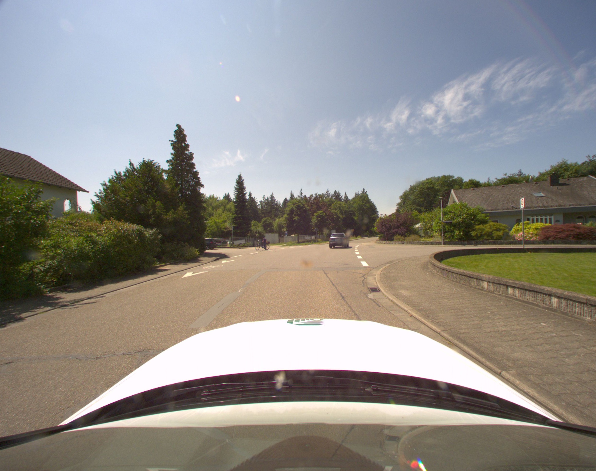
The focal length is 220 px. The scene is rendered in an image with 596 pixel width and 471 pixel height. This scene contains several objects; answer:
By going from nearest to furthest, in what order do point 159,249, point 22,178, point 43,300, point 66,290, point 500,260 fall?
point 43,300 < point 66,290 < point 500,260 < point 159,249 < point 22,178

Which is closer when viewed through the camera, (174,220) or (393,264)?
(393,264)

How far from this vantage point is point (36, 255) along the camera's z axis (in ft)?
21.1

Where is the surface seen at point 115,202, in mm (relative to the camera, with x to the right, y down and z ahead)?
(-12641, -2126, 15131)

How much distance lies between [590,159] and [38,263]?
125 metres

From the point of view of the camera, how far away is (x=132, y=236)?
10.0m

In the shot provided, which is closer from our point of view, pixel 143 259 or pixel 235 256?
pixel 143 259

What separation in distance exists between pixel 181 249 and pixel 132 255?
525 cm

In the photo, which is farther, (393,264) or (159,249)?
(159,249)

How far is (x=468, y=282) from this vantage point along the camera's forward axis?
5.78m

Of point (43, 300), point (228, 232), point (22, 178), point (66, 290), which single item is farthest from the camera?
point (228, 232)

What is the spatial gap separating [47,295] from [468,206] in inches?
1296

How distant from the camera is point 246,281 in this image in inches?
295

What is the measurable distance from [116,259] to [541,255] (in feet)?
64.7

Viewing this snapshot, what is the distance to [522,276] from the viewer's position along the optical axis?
22.3 ft

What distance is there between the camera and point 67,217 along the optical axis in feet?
21.6

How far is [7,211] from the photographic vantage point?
5465 mm

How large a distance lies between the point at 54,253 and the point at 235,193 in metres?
36.5

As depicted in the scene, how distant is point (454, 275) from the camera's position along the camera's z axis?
6.32 metres

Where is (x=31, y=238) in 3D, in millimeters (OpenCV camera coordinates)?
(-7609, 114, 6277)

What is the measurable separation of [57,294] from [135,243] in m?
3.77

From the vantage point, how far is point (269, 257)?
612 inches

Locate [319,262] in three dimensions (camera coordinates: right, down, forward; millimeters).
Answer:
(965, 1489, 12041)
